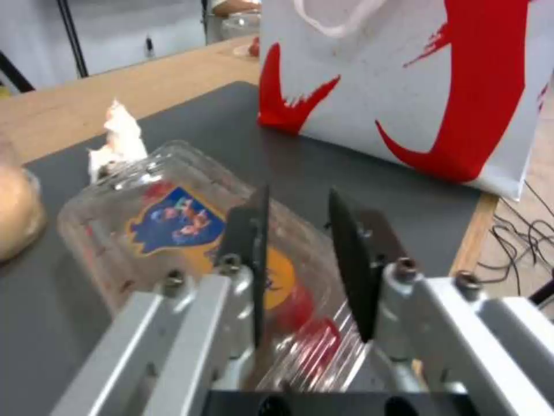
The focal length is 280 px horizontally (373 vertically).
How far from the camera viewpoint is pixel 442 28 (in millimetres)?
202

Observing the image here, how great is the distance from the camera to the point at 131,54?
104.64 inches

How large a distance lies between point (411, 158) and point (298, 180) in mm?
113

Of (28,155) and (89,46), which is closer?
(28,155)

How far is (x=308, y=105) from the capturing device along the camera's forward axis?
1.009 feet

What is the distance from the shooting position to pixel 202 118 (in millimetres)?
399

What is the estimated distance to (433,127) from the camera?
0.799 ft

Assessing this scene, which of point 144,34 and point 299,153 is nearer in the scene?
point 299,153

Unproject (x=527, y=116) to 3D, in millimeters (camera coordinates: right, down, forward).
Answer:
(194, -54, 214)

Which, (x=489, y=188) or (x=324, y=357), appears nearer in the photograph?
(x=324, y=357)

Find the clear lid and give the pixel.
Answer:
(173, 214)

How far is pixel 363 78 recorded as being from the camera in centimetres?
25.3

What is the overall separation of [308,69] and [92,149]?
0.881 feet

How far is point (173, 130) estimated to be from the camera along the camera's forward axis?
0.372 meters

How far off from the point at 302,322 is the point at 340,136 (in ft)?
0.633

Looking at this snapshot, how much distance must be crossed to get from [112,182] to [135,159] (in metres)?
0.040

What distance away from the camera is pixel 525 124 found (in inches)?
8.55

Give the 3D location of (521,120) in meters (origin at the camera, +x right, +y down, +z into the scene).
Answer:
(0.192, -0.052, 0.216)
